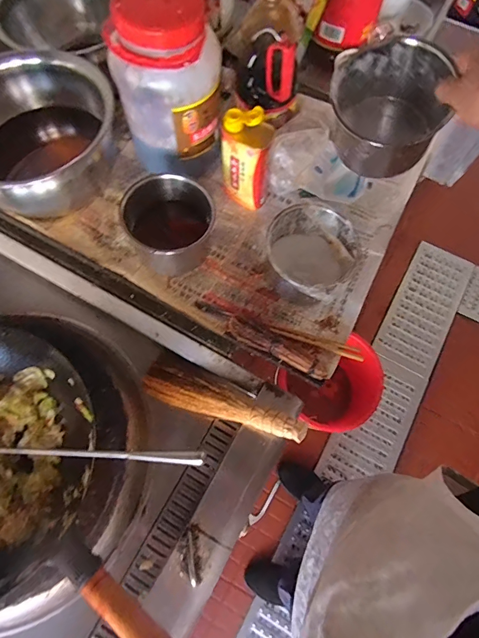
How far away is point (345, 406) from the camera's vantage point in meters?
1.452

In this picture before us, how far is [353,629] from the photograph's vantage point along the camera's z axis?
29.0cm

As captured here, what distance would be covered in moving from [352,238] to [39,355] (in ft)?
1.853

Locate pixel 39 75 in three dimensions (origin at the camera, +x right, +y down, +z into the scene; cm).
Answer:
(-36.0, -43.8, 71.1)

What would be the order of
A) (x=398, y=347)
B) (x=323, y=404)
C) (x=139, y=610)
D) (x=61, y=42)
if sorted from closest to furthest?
(x=139, y=610) → (x=61, y=42) → (x=323, y=404) → (x=398, y=347)

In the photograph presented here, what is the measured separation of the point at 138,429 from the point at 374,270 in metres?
0.527

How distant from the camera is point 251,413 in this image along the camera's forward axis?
0.655 metres

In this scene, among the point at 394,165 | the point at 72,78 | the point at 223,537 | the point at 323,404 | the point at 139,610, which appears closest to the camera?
the point at 139,610

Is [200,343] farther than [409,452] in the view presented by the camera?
No

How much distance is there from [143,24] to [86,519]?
0.726m

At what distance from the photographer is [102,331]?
81.6cm

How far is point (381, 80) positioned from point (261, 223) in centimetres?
30.5

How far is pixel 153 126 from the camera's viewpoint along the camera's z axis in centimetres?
66.3

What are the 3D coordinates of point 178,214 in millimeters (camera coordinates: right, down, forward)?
(-111, -190, 719)

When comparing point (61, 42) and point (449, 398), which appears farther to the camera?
point (449, 398)

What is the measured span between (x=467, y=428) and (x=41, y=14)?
5.605 ft

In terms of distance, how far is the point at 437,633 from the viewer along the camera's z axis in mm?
202

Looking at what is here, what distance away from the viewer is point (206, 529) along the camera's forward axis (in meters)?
0.629

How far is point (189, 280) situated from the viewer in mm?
719

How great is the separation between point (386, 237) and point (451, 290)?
1.117 metres

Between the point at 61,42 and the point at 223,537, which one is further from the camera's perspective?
the point at 61,42

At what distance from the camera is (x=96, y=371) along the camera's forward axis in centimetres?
68.3

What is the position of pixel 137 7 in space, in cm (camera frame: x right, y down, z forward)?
(-14.3, -43.6, 55.3)
